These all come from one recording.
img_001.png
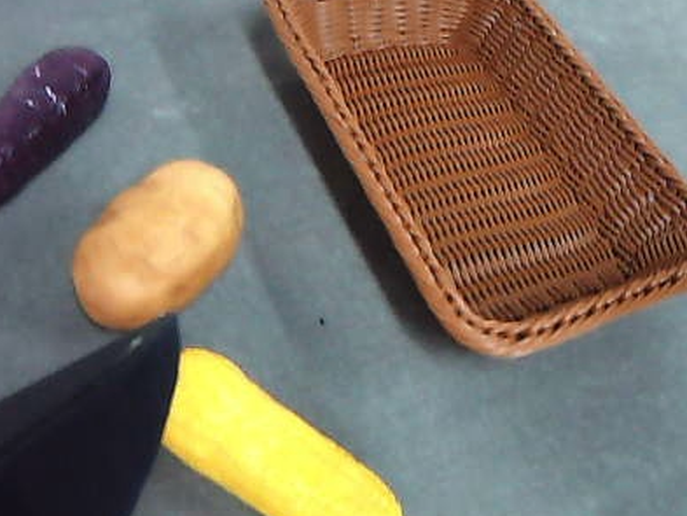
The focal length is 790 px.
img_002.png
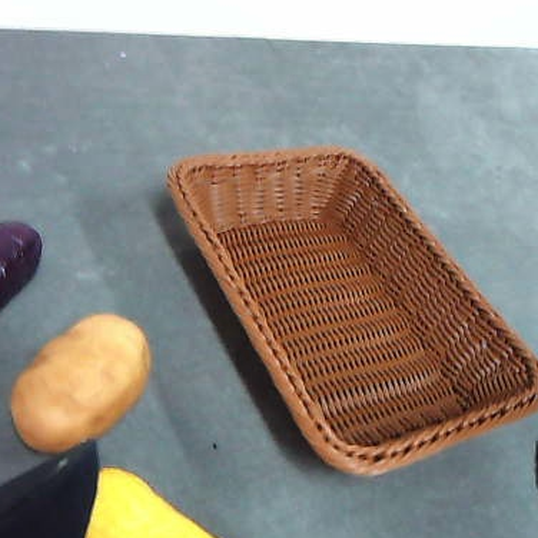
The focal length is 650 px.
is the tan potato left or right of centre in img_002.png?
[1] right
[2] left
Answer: 2
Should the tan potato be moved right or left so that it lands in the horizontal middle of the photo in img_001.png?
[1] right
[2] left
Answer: 1
